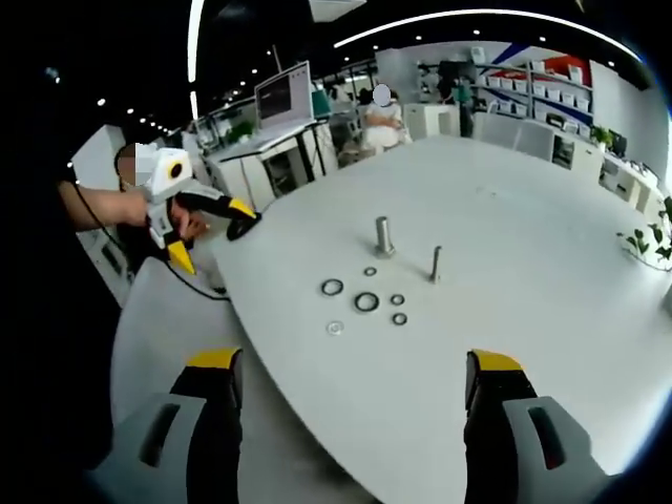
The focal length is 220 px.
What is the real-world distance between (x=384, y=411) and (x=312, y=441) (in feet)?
0.285

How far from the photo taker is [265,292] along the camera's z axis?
1.123ft

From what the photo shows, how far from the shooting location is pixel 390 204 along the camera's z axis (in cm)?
48.5

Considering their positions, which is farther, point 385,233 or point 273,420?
point 385,233

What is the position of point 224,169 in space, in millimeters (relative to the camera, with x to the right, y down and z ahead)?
(-1113, -792, 1724)

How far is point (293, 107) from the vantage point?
684 millimetres

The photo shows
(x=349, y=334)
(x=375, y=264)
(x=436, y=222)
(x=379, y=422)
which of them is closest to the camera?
(x=379, y=422)

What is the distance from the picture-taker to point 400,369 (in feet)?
0.706

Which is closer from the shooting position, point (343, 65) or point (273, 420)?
point (273, 420)

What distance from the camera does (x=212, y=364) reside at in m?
0.077

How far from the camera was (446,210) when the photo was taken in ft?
1.409

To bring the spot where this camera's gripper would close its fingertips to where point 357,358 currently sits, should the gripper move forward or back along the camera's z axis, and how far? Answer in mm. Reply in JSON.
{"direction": "forward", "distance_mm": 110}

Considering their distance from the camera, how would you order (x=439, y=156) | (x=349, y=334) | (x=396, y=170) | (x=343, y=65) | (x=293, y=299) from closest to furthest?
1. (x=349, y=334)
2. (x=293, y=299)
3. (x=396, y=170)
4. (x=439, y=156)
5. (x=343, y=65)

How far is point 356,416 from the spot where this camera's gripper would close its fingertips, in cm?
11.7

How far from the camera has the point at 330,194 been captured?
0.579m

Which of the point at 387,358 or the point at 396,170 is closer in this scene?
the point at 387,358

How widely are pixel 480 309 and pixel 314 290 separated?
0.779 ft

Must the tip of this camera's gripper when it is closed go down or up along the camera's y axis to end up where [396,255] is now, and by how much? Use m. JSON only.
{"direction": "up", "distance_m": 0.062}

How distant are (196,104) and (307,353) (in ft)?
15.631

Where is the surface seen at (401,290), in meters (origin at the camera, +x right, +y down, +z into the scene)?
(0.078, 0.048, 0.300)

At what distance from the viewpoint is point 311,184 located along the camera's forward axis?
67.2 centimetres

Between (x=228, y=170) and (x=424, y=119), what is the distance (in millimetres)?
2844

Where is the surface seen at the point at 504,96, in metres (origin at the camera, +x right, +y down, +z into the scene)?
(2.369, -2.372, 1.993)

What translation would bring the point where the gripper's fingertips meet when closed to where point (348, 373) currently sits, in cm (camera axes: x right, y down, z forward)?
(-0.1, 6.9, 9.8)

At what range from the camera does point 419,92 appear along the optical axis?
9.635 ft

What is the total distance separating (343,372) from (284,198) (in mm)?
526

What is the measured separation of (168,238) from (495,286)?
44.1cm
